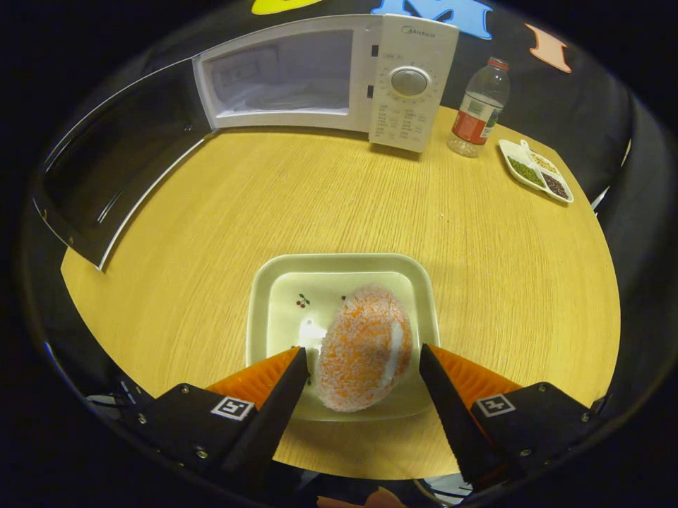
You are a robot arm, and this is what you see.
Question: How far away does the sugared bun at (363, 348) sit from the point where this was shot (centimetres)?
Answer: I'd estimate 12.0 centimetres.

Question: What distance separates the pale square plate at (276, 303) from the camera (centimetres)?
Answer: The depth is 18.2 centimetres.

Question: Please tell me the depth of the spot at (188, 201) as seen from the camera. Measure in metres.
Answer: That's 0.249 metres.

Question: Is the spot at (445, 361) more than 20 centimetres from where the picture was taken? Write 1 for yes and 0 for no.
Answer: 0

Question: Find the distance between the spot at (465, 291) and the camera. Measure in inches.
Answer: The camera is 7.0 inches from the spot at (465, 291).

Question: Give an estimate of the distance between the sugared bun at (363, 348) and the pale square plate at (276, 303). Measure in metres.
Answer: They're about 0.092 metres apart.

